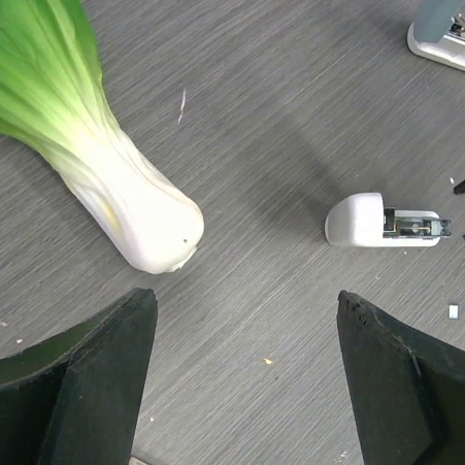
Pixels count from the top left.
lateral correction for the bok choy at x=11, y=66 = left
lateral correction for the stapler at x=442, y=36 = right
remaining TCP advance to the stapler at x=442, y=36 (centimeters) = 24
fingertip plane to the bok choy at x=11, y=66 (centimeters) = 12
